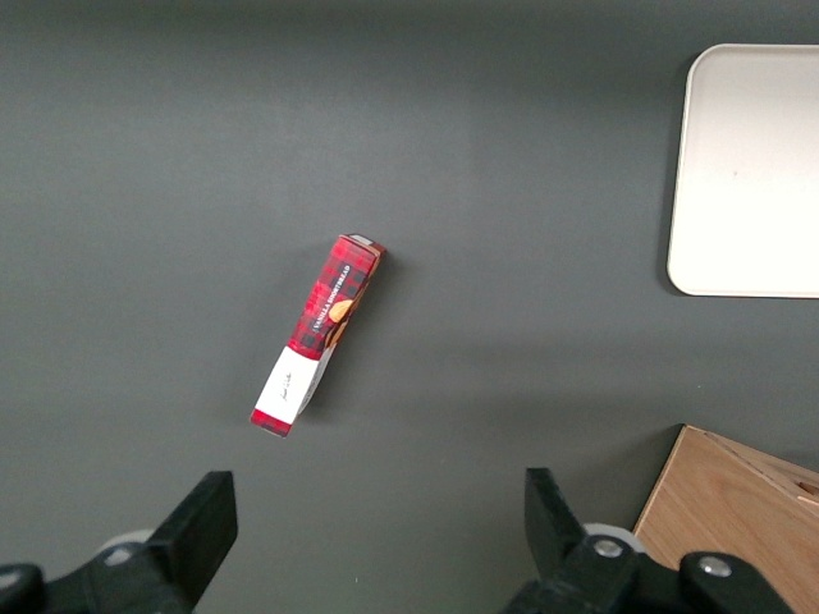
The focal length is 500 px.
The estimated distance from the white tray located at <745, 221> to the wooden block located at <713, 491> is 0.300 m.
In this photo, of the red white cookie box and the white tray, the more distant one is the white tray.
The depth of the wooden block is 0.499 m.
